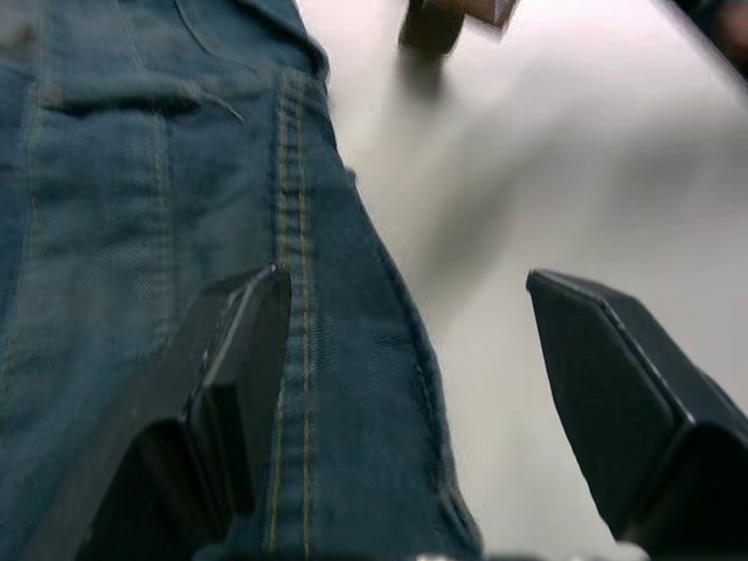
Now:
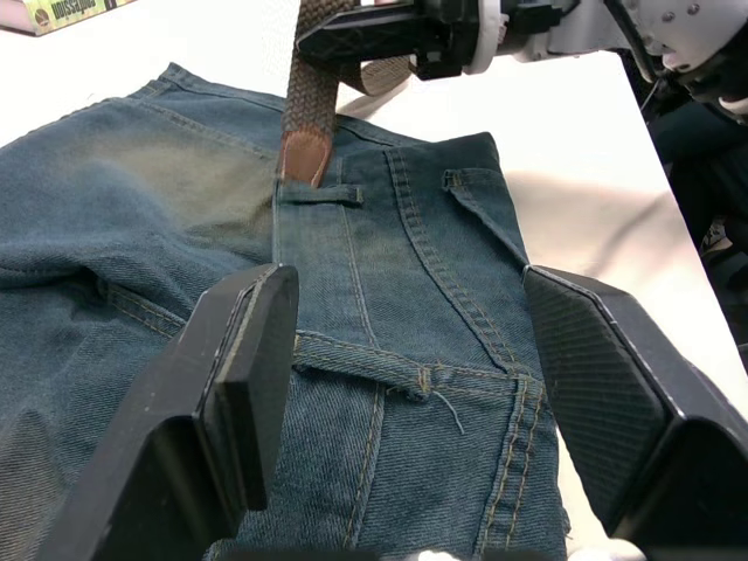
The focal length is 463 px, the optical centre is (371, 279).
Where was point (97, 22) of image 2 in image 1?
out of view
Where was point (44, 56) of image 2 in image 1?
out of view
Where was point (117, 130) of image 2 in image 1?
out of view
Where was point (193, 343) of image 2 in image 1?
on the gripper
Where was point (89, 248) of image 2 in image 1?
out of view
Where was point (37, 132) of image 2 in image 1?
out of view
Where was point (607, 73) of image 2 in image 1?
out of view
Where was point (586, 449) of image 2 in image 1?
on the gripper
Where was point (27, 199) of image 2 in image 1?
out of view
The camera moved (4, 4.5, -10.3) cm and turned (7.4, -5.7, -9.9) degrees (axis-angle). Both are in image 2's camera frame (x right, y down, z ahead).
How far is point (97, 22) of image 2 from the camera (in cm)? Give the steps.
Same point in image 1: out of view, so can't triangulate
Estimated depth ≈ 50.3 cm
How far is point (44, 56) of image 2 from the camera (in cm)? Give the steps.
Same point in image 1: out of view, so can't triangulate
Estimated depth ≈ 42.6 cm
